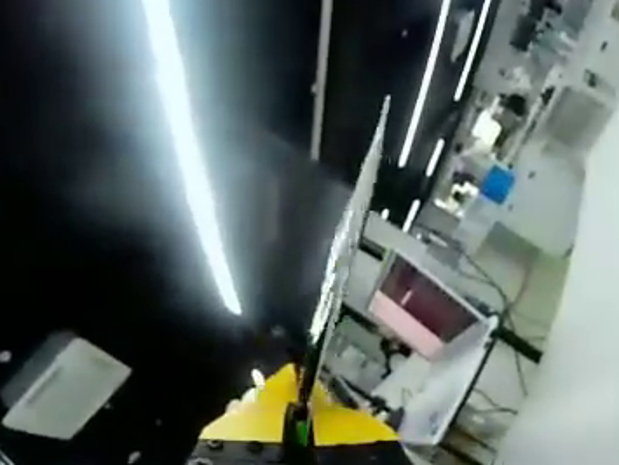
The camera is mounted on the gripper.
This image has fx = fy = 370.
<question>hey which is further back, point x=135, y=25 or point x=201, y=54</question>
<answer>Probably point x=201, y=54.</answer>
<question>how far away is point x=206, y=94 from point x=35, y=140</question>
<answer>That's roughly 1.20 m.</answer>
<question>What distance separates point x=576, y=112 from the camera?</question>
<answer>About 1.49 m.</answer>
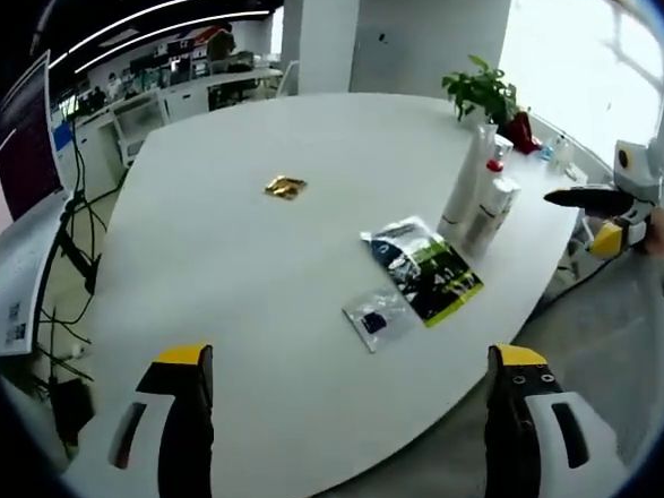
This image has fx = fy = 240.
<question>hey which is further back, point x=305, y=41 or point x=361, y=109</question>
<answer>Probably point x=305, y=41.</answer>
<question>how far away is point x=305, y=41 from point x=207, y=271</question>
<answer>That's roughly 2.85 m.</answer>
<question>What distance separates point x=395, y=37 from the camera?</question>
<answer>About 2.13 m.</answer>
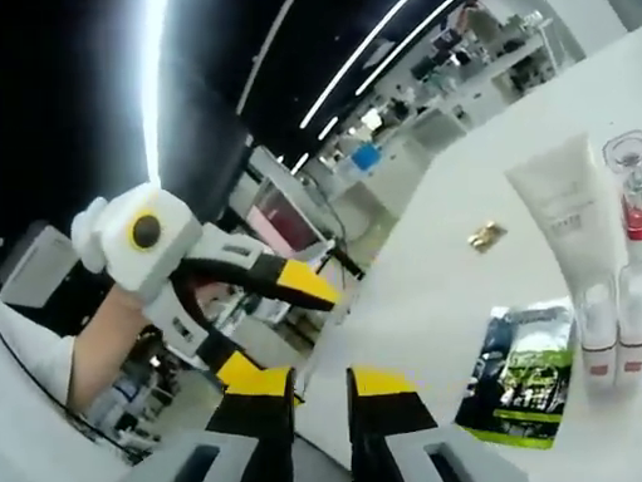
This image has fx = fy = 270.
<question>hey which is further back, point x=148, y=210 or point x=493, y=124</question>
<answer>Probably point x=493, y=124.</answer>
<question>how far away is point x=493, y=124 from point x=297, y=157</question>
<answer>That's roughly 4.94 m.</answer>
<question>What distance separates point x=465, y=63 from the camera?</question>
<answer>About 2.98 m.</answer>
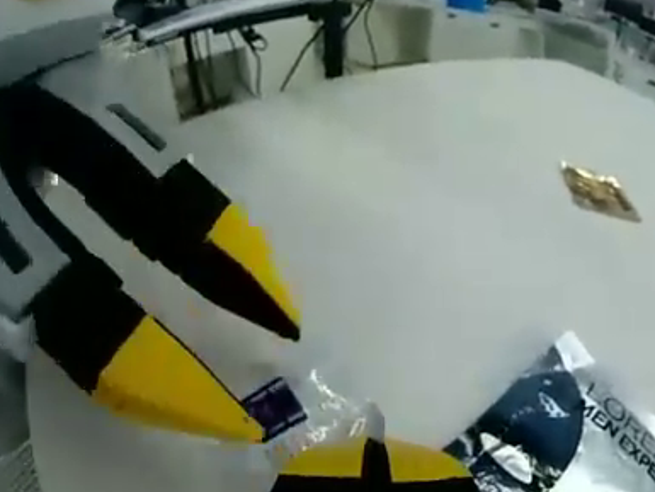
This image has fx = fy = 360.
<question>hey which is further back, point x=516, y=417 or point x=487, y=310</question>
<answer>Probably point x=487, y=310.</answer>
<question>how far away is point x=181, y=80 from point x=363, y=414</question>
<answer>That's roughly 1.75 m.</answer>
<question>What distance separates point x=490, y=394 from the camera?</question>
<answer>About 0.13 m.</answer>
